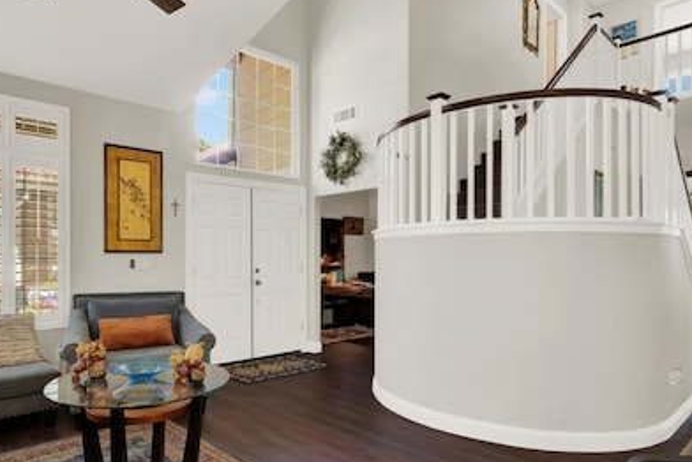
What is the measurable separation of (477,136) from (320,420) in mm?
3978

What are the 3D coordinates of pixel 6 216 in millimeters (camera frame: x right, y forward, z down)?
(-2903, 3789, -129)

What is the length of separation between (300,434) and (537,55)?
6.87 metres

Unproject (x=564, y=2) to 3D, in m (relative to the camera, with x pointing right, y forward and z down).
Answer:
(3.58, 8.93, -3.82)

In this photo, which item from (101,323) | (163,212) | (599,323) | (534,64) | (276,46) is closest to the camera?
(599,323)

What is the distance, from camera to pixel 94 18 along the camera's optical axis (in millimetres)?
3686

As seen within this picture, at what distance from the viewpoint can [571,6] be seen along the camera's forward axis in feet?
30.0

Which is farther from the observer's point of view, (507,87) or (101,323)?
(507,87)

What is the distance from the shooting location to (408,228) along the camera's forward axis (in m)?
3.85

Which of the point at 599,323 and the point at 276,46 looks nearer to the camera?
the point at 599,323

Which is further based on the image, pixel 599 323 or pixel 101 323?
pixel 101 323

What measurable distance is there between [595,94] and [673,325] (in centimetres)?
170

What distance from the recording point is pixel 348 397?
14.1 ft

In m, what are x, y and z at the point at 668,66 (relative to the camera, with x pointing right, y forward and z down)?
(4.45, 7.62, -2.29)

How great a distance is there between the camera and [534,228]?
3.36m

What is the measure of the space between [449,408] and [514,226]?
4.44 feet

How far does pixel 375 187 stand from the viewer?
578 cm

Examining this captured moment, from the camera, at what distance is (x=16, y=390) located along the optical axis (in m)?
3.11

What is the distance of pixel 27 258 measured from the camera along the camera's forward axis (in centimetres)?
389

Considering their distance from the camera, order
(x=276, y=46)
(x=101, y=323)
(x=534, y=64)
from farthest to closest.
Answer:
(x=534, y=64), (x=276, y=46), (x=101, y=323)

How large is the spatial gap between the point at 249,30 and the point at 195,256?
2365 millimetres

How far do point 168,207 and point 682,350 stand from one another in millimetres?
4588

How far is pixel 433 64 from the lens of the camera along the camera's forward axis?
19.0 feet
